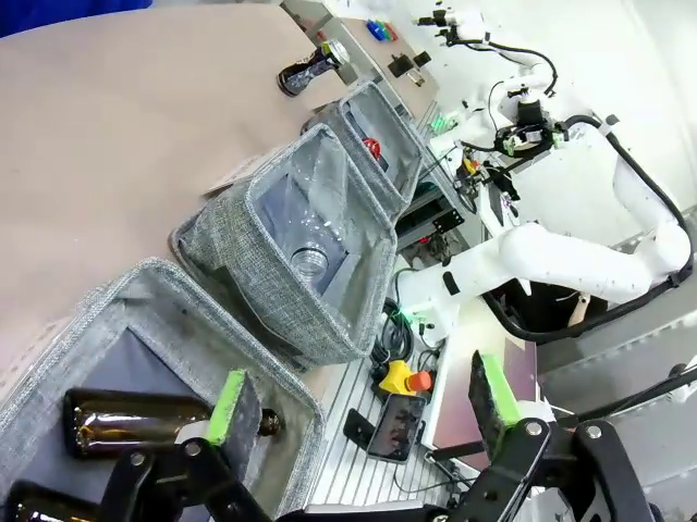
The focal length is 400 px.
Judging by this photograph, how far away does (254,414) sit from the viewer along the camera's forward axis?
0.13m

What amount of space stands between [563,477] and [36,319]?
35.0cm

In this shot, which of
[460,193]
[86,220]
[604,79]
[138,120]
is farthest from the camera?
[604,79]

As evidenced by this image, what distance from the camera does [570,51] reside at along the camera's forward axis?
2.46 meters

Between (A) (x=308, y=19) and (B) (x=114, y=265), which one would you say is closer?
(B) (x=114, y=265)

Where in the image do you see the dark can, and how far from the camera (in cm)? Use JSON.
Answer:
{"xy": [310, 72], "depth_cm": 66.2}

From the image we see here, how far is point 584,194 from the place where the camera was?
297.0 cm

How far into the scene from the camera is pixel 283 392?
360mm

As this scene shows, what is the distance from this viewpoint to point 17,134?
10.69 inches

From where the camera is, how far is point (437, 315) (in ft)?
3.08

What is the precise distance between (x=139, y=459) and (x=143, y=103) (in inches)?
18.18

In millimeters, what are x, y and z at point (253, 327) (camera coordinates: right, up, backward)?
(-99, -63, -397)

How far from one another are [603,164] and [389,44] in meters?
2.11

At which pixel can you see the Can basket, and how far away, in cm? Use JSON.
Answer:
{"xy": [406, 141], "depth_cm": 89.7}

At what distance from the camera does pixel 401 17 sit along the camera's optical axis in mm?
2664

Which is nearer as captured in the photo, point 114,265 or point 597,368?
point 114,265

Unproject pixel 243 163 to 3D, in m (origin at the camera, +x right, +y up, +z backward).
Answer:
(-0.145, 0.142, -0.518)

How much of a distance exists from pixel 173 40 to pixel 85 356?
19.27 inches

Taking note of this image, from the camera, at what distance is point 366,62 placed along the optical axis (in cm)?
156.5
